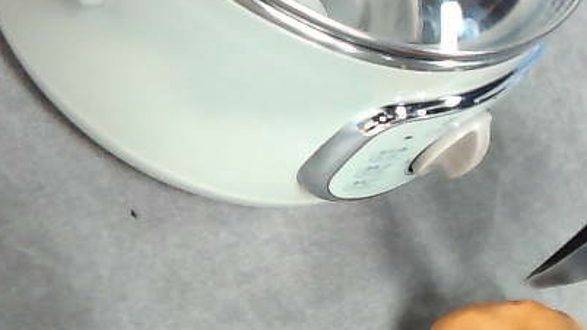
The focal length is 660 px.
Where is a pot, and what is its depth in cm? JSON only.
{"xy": [221, 94], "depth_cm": 23.2}
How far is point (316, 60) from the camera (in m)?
0.211
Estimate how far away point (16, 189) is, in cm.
29.1
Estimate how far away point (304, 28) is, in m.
0.203
